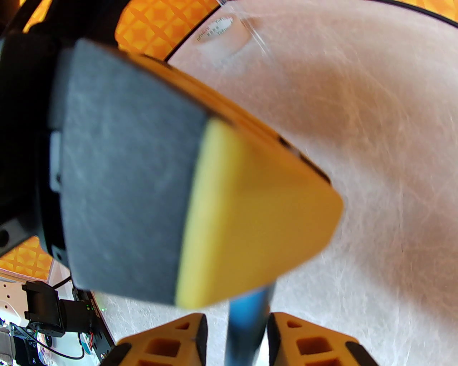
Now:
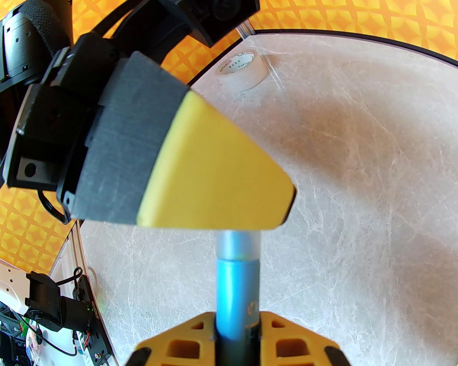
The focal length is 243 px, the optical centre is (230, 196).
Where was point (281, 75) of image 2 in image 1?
[264, 38]
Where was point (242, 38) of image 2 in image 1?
[220, 5]
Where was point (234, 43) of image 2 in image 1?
[212, 10]
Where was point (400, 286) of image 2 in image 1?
[414, 273]
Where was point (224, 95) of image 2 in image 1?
[205, 64]
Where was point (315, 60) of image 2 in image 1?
[301, 20]
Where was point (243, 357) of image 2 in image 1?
moved
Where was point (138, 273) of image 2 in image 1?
hidden
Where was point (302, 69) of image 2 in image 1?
[287, 29]
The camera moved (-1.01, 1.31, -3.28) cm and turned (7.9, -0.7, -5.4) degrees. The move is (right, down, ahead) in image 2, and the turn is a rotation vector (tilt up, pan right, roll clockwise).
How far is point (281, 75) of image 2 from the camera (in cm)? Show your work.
Same point in image 1: (264, 38)
Lens distortion: too large to triangulate
Depth by eye ≈ 38.6 cm
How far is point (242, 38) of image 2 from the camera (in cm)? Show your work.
Same point in image 1: (220, 5)
Lens distortion: too large to triangulate
Depth by eye ≈ 61.0 cm
